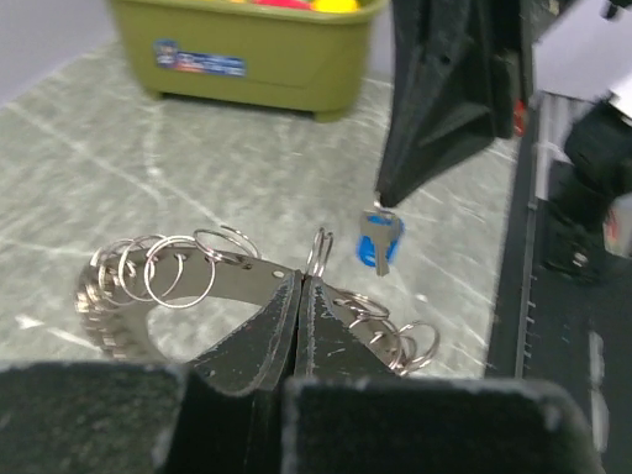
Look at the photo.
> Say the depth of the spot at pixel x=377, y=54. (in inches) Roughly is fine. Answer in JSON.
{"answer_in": 33}
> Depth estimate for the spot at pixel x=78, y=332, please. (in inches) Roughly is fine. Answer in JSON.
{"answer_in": 18}
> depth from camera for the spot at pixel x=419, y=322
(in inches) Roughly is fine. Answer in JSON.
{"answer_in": 19}
